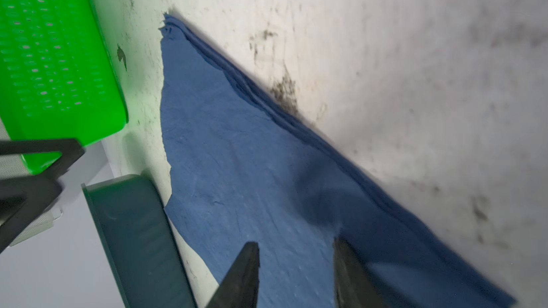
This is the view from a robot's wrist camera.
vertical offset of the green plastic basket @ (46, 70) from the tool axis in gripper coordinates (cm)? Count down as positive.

-3.0

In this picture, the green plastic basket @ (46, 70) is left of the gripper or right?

left

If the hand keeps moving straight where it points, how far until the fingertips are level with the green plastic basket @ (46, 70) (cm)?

17.3

